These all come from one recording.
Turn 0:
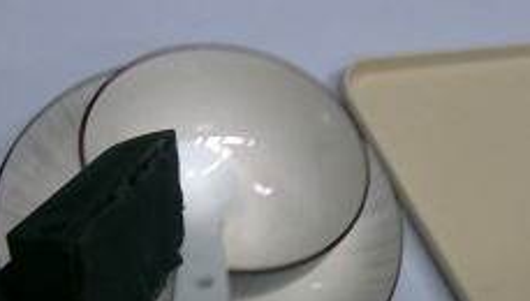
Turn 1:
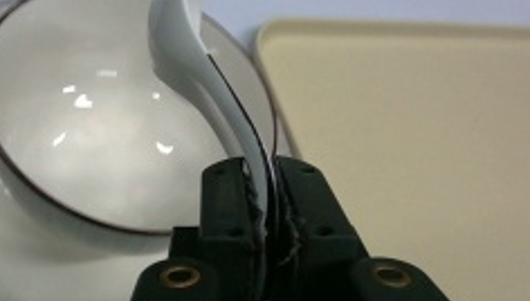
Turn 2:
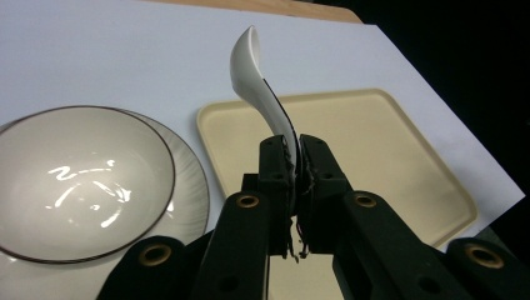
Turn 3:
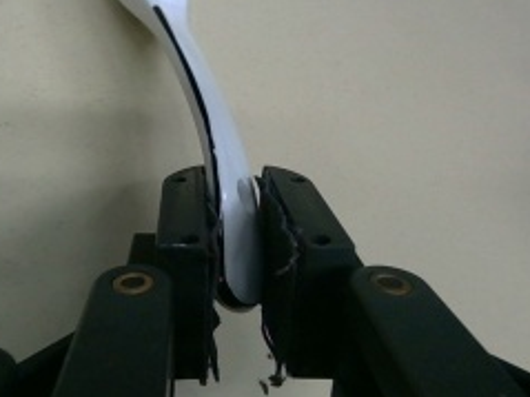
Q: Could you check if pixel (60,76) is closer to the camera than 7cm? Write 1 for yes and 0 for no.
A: 0
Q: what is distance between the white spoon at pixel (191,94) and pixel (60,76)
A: 4.3cm.
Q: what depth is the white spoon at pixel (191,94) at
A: 10.0cm.
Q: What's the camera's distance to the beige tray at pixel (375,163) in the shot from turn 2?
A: 40.1cm.
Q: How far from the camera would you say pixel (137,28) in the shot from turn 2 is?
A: 37.2cm.
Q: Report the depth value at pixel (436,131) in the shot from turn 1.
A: 37.2cm.
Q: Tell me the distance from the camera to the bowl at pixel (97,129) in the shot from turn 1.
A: 22.6cm.
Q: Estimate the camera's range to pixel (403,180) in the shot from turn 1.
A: 32.9cm.
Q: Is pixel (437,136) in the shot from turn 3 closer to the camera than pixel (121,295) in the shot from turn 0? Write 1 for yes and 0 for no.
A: 0
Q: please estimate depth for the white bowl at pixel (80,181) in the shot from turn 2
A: 22.2cm.
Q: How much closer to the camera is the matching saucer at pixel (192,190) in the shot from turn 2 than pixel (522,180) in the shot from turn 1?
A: 13.7cm.
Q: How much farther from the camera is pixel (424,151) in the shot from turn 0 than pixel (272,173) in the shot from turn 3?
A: 22.0cm.
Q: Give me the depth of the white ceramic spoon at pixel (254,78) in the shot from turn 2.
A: 12.3cm.
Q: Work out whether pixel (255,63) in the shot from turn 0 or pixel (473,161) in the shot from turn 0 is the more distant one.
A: Pixel (473,161) in the shot from turn 0.
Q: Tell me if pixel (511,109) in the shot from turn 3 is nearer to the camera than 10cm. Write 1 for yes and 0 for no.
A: 0
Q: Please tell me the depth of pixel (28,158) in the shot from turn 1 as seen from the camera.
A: 19.8cm.
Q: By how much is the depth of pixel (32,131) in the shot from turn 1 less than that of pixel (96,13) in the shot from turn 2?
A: 16.0cm.
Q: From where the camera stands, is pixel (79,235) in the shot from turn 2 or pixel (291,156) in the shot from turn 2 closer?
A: Pixel (291,156) in the shot from turn 2.
